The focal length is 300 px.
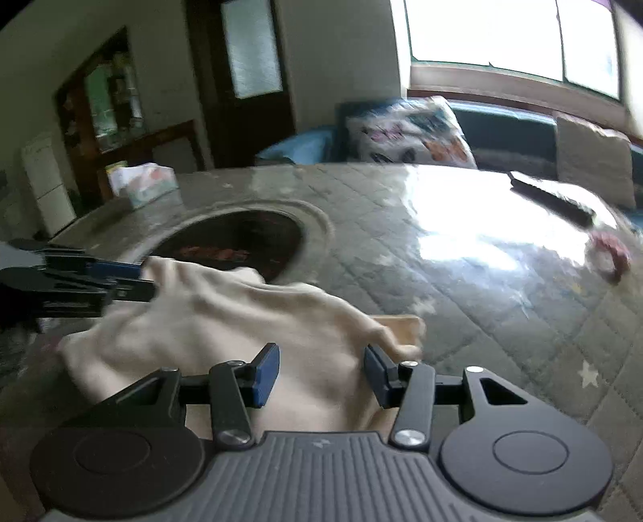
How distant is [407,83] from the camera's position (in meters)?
1.809

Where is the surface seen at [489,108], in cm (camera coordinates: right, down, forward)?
(104.0, -105.3, 141.0)

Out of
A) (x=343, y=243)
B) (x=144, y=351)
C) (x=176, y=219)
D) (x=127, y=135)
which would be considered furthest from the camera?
(x=127, y=135)

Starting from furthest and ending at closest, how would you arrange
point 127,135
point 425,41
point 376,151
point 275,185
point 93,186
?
point 93,186
point 127,135
point 425,41
point 376,151
point 275,185

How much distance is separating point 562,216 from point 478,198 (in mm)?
140

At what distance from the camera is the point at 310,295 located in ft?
0.687

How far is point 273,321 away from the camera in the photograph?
0.659ft

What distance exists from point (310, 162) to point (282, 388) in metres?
1.444

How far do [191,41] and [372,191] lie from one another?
8.377 ft

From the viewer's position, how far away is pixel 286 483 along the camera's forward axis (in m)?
0.044

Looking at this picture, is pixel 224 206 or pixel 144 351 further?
pixel 224 206

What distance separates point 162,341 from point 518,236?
0.376 meters

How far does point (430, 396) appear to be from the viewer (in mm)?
73

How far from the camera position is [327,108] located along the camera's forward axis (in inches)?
71.61

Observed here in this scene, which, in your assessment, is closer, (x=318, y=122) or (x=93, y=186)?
(x=318, y=122)

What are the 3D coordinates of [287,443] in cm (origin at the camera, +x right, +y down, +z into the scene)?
(-0.7, 3.4, 5.5)

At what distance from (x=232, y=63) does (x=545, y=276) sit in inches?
112.16

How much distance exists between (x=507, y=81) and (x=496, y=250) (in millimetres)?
2421

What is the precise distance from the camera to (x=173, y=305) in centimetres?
23.0

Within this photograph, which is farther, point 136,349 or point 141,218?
point 141,218

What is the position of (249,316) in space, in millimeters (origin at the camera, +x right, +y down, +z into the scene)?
(-50, 26, 206)

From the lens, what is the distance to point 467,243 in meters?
0.293

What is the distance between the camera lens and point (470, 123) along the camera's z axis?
4.648 ft
